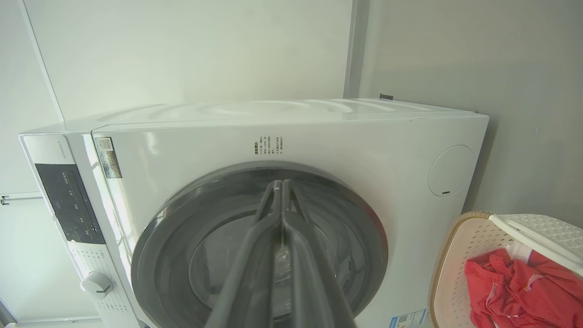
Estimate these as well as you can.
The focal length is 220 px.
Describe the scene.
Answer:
A white front-loading washing machine stands against a pale wall, seen tilted on its side, with its door shut. A light-coloured basket holding red fabric is beside it. Dark gripper fingers reach in from the bottom of the view.
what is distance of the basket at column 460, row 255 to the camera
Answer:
42.6 centimetres
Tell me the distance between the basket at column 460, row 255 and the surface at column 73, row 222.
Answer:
74.1 centimetres
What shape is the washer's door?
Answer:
Round
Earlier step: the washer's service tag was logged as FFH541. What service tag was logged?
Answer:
FFH541
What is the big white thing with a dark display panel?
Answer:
It is a front-loading washing machine.
